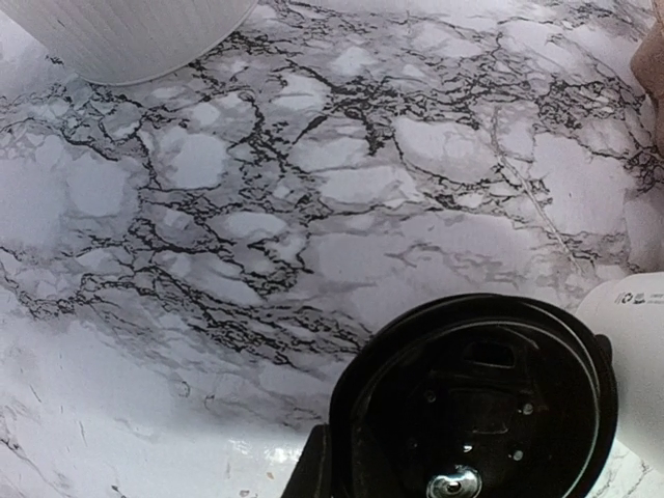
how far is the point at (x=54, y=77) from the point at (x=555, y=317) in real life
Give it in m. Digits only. 0.220
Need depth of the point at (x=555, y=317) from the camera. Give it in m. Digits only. 0.085
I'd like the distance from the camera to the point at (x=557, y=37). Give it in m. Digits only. 0.124
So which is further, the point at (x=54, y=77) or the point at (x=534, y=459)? point at (x=54, y=77)
